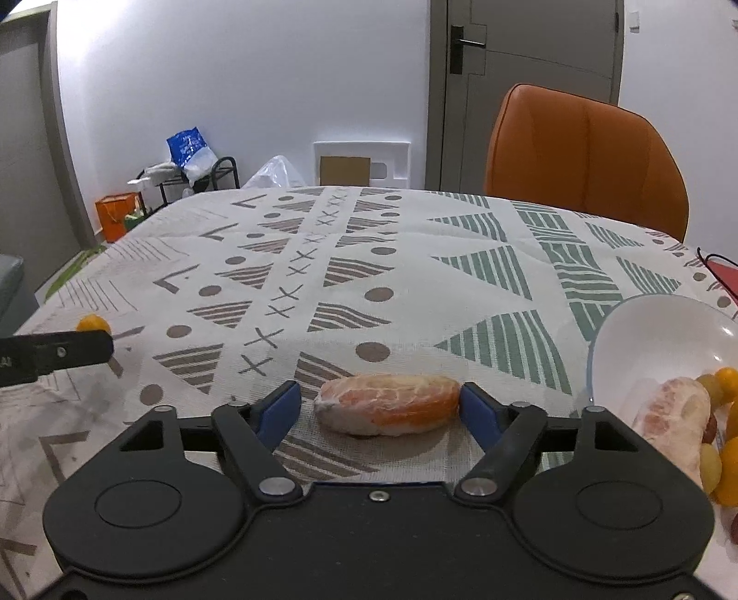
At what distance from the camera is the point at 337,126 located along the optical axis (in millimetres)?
1454

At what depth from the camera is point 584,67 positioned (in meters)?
1.045

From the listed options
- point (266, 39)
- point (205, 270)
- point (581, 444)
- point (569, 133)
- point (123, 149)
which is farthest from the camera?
point (123, 149)

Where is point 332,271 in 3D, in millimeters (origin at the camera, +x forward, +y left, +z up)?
(245, 33, 24)

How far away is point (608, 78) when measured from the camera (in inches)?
40.82

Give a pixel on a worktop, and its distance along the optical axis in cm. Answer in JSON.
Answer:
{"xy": [415, 258], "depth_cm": 25.8}

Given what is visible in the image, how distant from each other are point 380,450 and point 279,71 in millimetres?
1714

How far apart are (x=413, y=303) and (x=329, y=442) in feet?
0.349

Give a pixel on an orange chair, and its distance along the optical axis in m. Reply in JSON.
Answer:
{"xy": [586, 156], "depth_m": 0.542}

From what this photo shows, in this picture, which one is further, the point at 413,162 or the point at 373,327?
the point at 413,162

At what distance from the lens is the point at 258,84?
135.4 cm

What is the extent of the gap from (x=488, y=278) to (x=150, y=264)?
0.300 metres

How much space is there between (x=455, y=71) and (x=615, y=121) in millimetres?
952

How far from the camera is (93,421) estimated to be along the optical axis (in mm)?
141

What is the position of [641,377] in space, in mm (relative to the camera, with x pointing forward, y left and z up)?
(152, -150, -42)

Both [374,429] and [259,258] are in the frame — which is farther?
[259,258]

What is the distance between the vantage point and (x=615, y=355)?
0.146m

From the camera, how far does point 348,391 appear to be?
0.458 feet

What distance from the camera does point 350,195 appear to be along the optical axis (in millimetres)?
385

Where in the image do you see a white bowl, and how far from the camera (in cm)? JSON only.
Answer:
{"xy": [654, 333], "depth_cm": 16.1}
